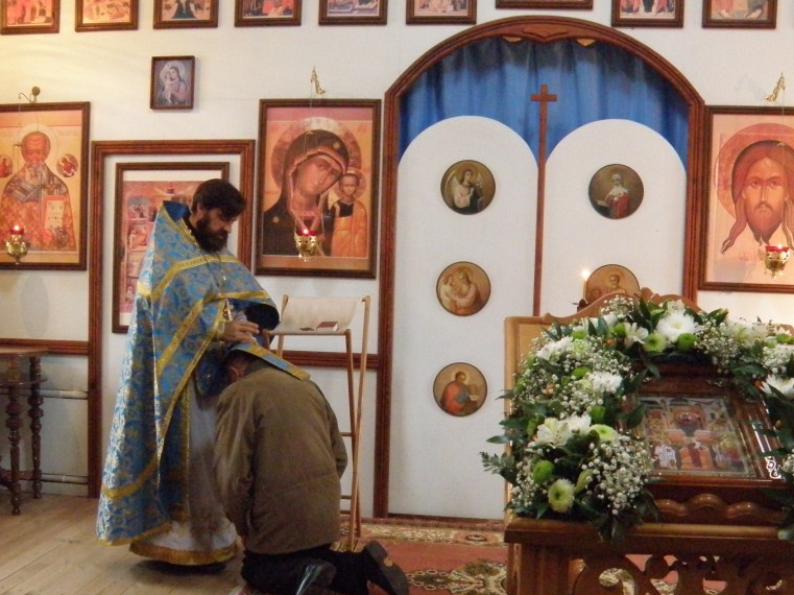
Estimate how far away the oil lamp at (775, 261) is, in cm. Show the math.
Endpoints: (775, 245), (775, 277)
Real span: about 16.4 cm
Span in the image = 277 - 245 = 32 px
Focal length: about 800 px
Depth = focal length * real span / span in the image = 800 * 16.4 / 32 = 410.0 cm
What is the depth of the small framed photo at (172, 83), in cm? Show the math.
Endpoints: (172, 56), (172, 110)
Real span: about 30.9 cm
Span in the image = 110 - 56 = 54 px
Depth = focal length * real span / span in the image = 800 * 30.9 / 54 = 457.8 cm
